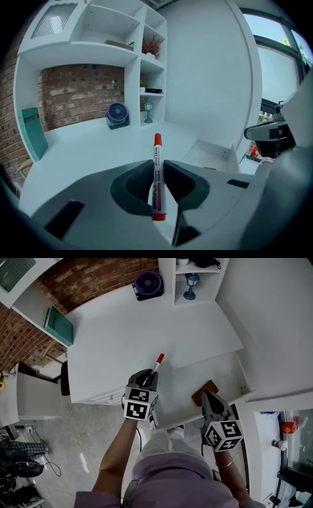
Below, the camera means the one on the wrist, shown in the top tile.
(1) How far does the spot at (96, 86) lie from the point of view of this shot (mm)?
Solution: Roughly 471 mm.
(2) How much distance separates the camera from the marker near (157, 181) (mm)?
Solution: Roughly 87 mm.
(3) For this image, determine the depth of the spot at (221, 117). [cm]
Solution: Roughly 52.5 cm.
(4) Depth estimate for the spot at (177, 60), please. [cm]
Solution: Roughly 65.3 cm.
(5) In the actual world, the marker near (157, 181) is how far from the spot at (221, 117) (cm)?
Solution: Roughly 72.4 cm.
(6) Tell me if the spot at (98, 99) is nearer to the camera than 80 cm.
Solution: Yep.
